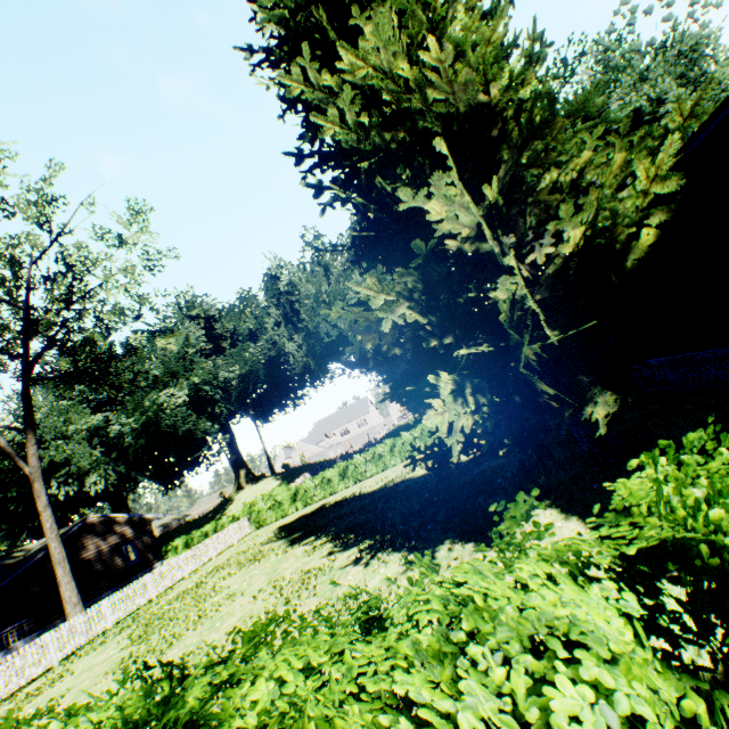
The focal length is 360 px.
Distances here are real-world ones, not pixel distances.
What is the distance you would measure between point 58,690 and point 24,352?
49.0 ft

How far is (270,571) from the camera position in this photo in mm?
13391

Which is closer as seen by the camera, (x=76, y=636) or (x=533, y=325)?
(x=533, y=325)

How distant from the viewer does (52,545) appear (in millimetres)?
18078

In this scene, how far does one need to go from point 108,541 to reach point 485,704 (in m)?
36.1

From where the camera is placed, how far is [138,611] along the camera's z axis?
61.7ft

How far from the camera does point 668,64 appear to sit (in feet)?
76.0

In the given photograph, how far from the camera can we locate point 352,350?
838 centimetres

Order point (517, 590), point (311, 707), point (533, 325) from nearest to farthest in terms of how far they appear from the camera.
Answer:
point (311, 707) < point (517, 590) < point (533, 325)

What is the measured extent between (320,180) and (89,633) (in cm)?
2292

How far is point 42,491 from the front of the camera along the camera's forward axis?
18.6 metres

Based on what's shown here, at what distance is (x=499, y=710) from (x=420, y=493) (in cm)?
1326

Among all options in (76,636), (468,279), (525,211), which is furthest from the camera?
(76,636)

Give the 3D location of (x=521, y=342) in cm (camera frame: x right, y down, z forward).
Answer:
(244, -35, 568)

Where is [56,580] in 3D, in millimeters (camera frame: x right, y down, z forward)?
(-20433, 14314, 24172)

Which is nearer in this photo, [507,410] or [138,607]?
[507,410]

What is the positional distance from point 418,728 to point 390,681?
0.19m

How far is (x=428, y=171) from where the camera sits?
27.4 feet

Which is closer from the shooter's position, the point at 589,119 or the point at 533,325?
the point at 533,325

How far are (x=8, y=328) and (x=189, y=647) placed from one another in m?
18.1

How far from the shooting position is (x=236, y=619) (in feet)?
32.4

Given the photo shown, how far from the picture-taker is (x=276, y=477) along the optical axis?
52906 mm

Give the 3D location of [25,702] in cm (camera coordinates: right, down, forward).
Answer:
(-1086, 1082, 1168)
